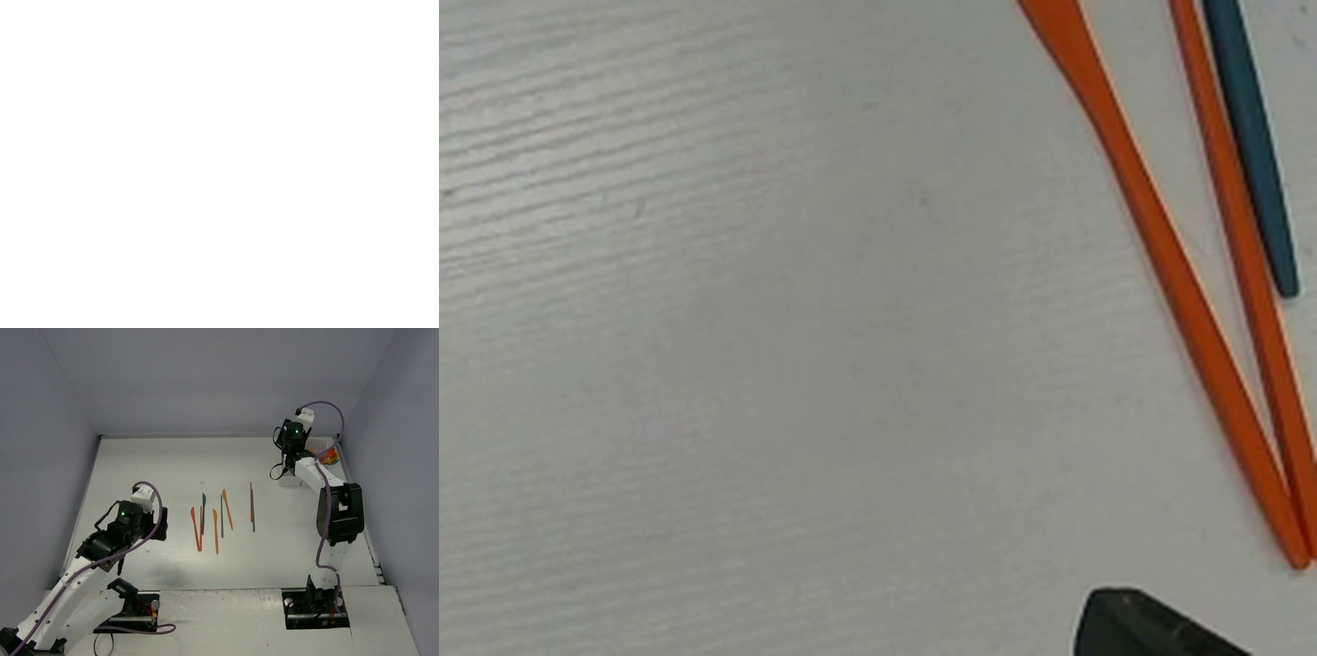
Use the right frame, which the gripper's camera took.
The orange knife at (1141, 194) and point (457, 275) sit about 16.2 centimeters from each other.
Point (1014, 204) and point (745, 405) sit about 8.0 centimeters from each other.
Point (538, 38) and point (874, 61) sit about 8.0 centimeters from each other.
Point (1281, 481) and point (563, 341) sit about 17.2 centimeters from each other.
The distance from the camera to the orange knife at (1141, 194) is 31.9 centimeters.
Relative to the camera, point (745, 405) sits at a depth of 30.3 centimeters.
